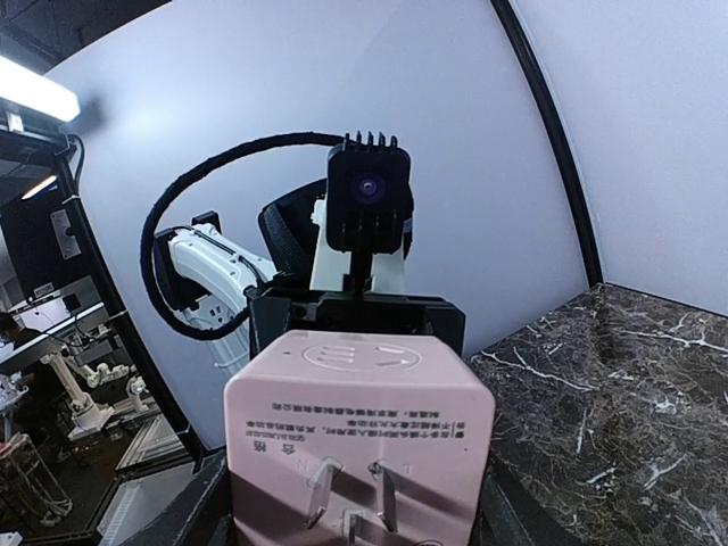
Query: Say the depth of the point at (625, 530).
Result: 10.7 in
Query: What is the distance between the camera and the point at (663, 454)?
Result: 12.9 in
Query: By what amount is the point at (568, 238) deeper than the point at (643, 458)?
Result: 19.5 in
Query: Please verify whether the lens is less than 60 in from the point at (167, 387).
Result: yes
Query: Along the viewing direction, how far away is the point at (488, 184)?
Result: 30.7 in
Query: So how far away from us is the point at (270, 412) in this picture?
Result: 3.1 in
